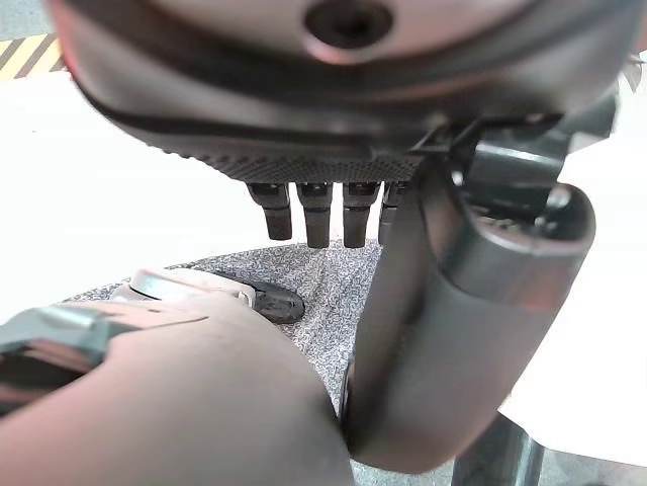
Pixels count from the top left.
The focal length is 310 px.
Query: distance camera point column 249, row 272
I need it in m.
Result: Roughly 0.587 m from the viewpoint.
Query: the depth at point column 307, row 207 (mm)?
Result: About 148 mm from the camera.
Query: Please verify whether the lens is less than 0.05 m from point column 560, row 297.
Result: no
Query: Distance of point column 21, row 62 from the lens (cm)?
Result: About 55.8 cm.
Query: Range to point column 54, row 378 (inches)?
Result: It's 2.7 in away.
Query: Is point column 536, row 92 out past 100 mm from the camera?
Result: no
